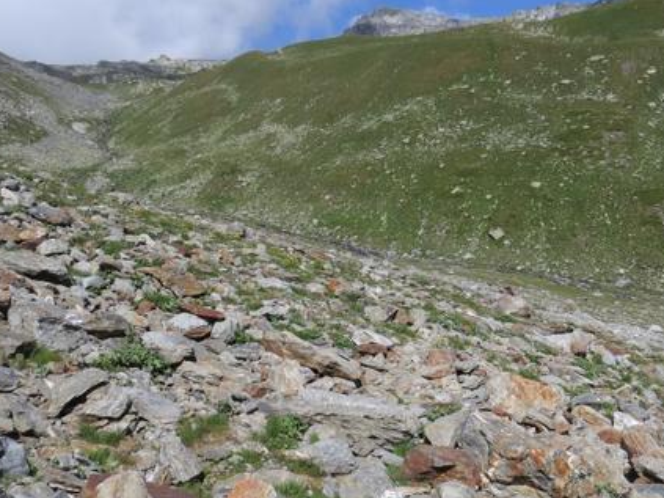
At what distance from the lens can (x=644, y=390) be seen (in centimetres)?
1966

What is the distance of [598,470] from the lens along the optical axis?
12.3 meters

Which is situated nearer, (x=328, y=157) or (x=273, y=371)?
(x=273, y=371)

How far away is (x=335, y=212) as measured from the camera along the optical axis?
6192 cm

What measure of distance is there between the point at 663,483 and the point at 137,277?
13686 mm

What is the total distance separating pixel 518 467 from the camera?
450 inches

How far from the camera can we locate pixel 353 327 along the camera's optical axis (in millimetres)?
18841

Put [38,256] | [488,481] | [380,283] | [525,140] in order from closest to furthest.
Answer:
[488,481] → [38,256] → [380,283] → [525,140]

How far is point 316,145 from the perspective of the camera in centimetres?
7770

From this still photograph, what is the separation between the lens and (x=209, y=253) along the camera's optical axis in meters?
23.4

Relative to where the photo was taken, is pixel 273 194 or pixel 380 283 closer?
pixel 380 283

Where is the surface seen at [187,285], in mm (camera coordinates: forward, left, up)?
(18016, 4058, -1025)

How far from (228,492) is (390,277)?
76.2 ft

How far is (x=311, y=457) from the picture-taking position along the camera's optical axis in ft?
36.1

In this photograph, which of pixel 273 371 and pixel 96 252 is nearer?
pixel 273 371

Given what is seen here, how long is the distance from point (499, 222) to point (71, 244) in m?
42.5

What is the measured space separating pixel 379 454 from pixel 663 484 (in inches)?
226

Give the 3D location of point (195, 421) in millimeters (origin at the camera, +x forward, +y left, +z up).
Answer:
(11240, 2435, -3078)

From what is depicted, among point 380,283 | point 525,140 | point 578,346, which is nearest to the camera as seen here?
point 578,346

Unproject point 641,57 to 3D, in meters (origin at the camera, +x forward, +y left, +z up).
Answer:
(80.26, -37.84, 23.31)

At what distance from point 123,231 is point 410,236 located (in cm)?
3609

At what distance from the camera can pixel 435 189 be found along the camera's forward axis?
61.1 m

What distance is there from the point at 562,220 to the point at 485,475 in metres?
47.0
